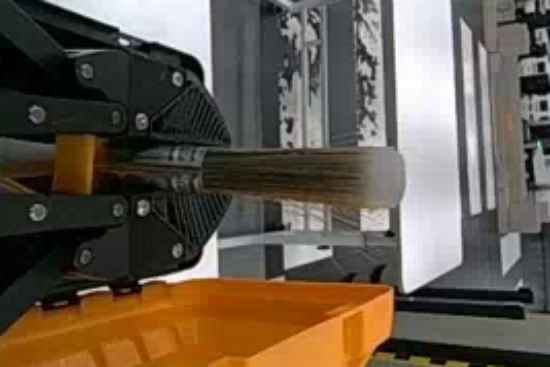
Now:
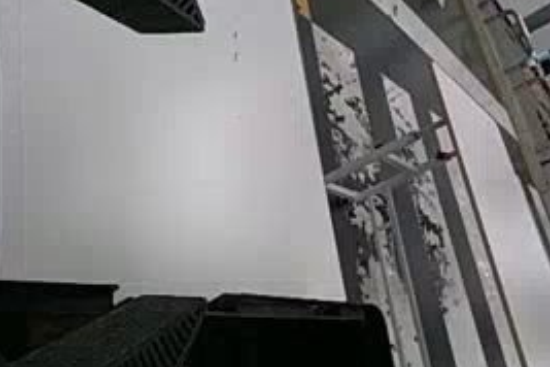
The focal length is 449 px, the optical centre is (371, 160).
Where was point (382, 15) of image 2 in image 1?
out of view
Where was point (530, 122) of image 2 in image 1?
out of view
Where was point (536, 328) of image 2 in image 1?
[420, 157]
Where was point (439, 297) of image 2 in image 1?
[358, 125]
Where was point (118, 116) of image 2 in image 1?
out of view
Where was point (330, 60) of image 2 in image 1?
out of view
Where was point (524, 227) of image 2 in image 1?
[441, 70]
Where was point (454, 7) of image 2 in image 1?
out of view
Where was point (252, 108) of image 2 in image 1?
out of view
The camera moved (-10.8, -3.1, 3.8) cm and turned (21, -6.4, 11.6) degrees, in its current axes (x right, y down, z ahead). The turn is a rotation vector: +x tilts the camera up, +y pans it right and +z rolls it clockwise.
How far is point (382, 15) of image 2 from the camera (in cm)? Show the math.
Same point in image 1: out of view, so can't triangulate
Depth by eye ≈ 365.6 cm
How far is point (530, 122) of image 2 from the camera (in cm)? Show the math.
Same point in image 1: out of view, so can't triangulate
Depth by eye ≈ 726.1 cm
